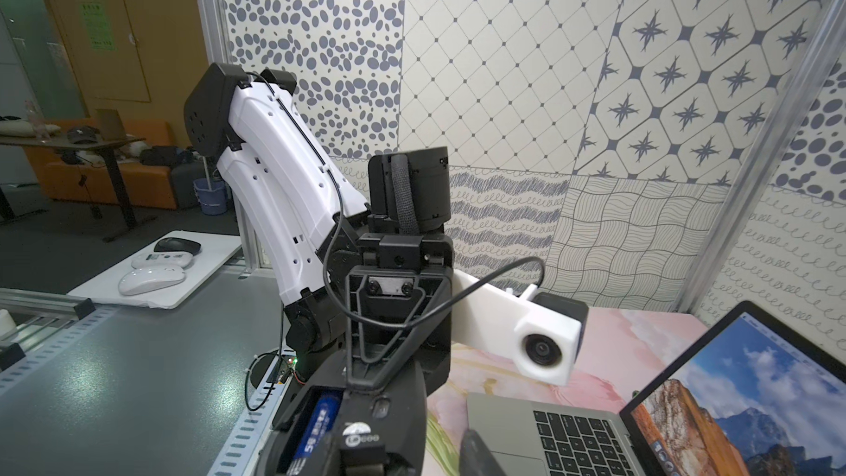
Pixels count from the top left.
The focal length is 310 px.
Which direction, right or left from the camera's perspective, does the upturned black mouse seen at (402, 400) travel if someone pushes it directly away from the laptop seen at (583, 458)? Answer: Left.
Sweeping your eyes left to right across the picture, which one do you see second, the wireless mouse receiver seen at (363, 446) or the laptop seen at (583, 458)? Answer: The laptop.
